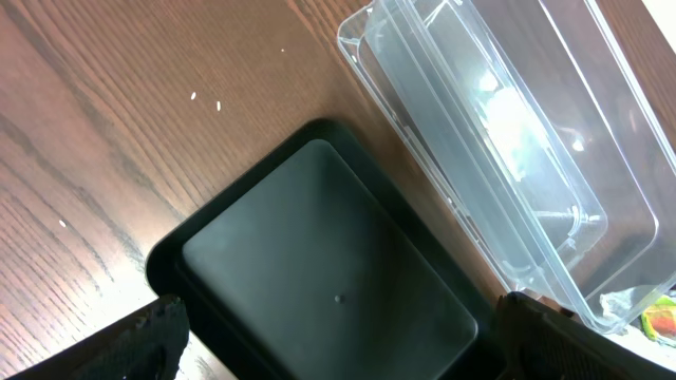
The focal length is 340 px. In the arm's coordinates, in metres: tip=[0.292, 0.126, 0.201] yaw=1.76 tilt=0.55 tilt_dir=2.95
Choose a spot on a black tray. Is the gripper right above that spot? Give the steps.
Black tray: at (324, 289)
Spot straight below the gripper: (284, 241)
Error right in the image ≈ 0.036 m
Error up in the image ≈ -0.042 m
Image right, in the arm's axes = (cos(yaw), sin(yaw)) = (cos(1.76), sin(1.76)) = (-0.188, 0.982)
Image up, in the arm's axes = (-sin(yaw), cos(yaw)) = (-0.982, -0.188)
Move = error right · image right + error up · image up = 0.036 · (-0.188, 0.982) + (-0.042) · (-0.982, -0.188) = (0.034, 0.043) m
New position = tip + move = (0.292, 0.126) + (0.034, 0.043) = (0.326, 0.169) m
Distance to move = √(0.034² + 0.043²) = 0.055 m
Lined up (within 0.02 m)? 0.055 ≥ 0.02, so no
